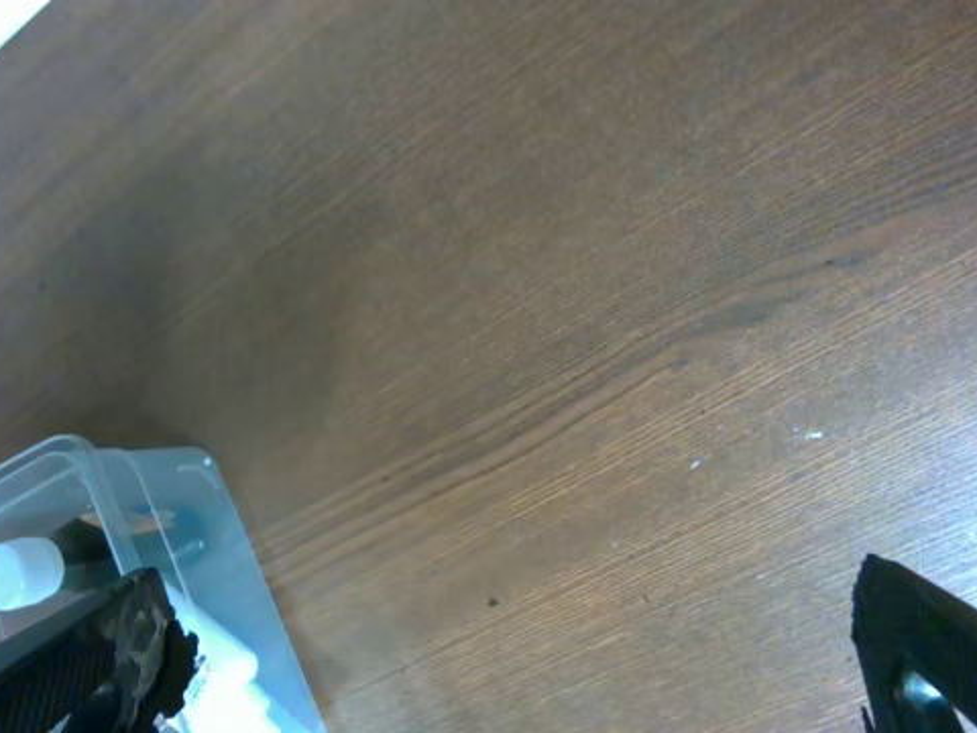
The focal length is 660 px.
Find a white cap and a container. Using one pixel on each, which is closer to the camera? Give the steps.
White cap: at (19, 567), depth ≈ 29.0 cm
Container: at (151, 495), depth ≈ 33.2 cm
Depths: 29.0 < 33.2
Closer to the camera: white cap
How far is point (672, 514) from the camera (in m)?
0.327
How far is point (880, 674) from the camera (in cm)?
8.2
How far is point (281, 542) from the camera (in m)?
0.385
